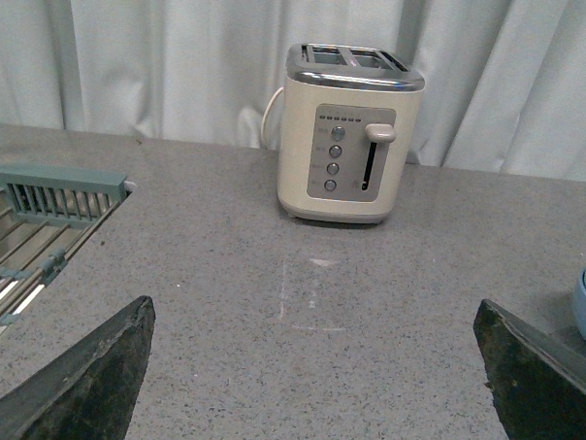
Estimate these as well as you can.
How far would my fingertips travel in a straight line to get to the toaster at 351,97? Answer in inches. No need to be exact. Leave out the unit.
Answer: 14
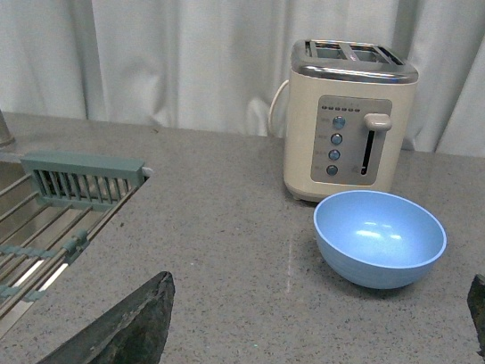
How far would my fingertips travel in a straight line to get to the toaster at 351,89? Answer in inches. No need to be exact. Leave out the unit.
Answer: 14
